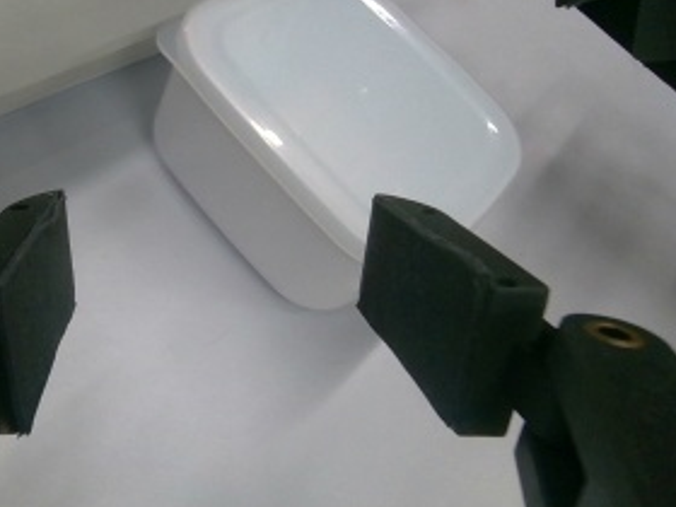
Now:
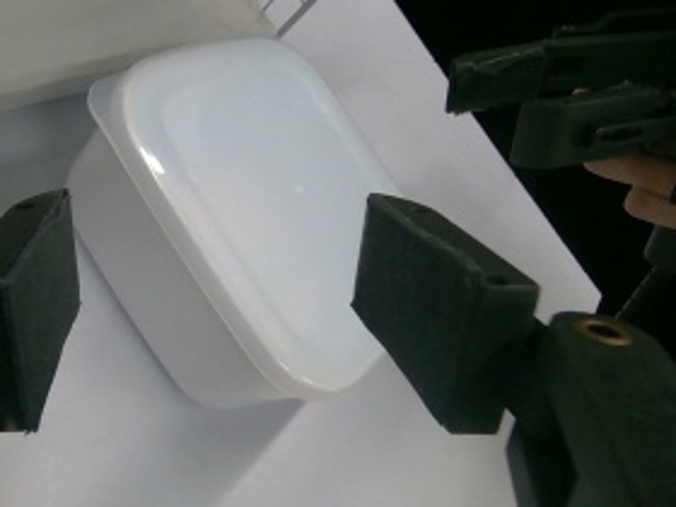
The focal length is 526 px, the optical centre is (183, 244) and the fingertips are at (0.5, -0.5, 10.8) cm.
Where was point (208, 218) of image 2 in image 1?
[282, 127]
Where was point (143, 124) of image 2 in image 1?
[209, 55]
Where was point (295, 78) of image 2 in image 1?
out of view
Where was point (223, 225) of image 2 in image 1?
[296, 131]
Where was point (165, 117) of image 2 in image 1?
[227, 44]
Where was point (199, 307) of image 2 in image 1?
[284, 211]
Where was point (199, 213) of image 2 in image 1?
[272, 123]
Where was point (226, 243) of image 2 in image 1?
[301, 146]
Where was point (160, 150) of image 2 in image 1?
[229, 76]
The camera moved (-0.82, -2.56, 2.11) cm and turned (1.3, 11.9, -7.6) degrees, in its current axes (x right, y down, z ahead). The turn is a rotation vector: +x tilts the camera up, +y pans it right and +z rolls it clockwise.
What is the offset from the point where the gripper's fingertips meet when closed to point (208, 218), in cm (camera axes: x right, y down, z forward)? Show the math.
Match in image 1: (282, 127)
Lens distortion: small
Without the rotation = (282, 127) rotated by (-1.3, -11.9, 7.6) degrees = (185, 148)
Parallax in y = 148 − 218 = -70 px
Pixels from centre = 148 − 244 = -96 px
Depth = (focal length × move down − pixels from centre × move ahead) / parallax = (526 × (-2.56) − (-96) × 2.11) / (-70) = (-1346.56 − (-202.56)) / (-70) = -1144 / (-70) = 16.3 cm
Right of the camera = (x − centre x) × depth / focal length = (208 − 183) × 16.3 / 526 = 0.8 cm
Down from the camera = (y − centre y) × depth / focal length = (218 − 244) × 16.3 / 526 = -0.8 cm
From the fingertips = (right, down, depth) − fingertips = (0.8, -0.8, 16.3) − (0.5, -0.5, 10.8) = (0.3, -0.3, 5.5) cm
If I closed now, would that point be between the fingertips? no
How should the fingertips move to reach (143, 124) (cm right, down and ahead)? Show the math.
Match in image 1: (209, 55)
Lens distortion: small
Without the rotation = (209, 55) rotated by (-1.3, -11.9, 7.6) degrees = (124, 65)
Parallax in y = 65 − 124 = -59 px
Pixels from centre = 65 − 244 = -179 px
Depth = (focal length × move down − pixels from centre × move ahead) / parallax = (526 × (-2.56) − (-179) × 2.11) / (-59) = (-1346.56 − (-377.69)) / (-59) = -968.87 / (-59) = 16.4 cm
Right of the camera = (x − centre x) × depth / focal length = (143 − 183) × 16.4 / 526 = -1.2 cm
Down from the camera = (y − centre y) × depth / focal length = (124 − 244) × 16.4 / 526 = -3.7 cm
From the fingertips = (right, down, depth) − fingertips = (-1.2, -3.7, 16.4) − (0.5, -0.5, 10.8) = (-1.7, -3.2, 5.6) cm
If I closed now, would that point be between the fingertips? no
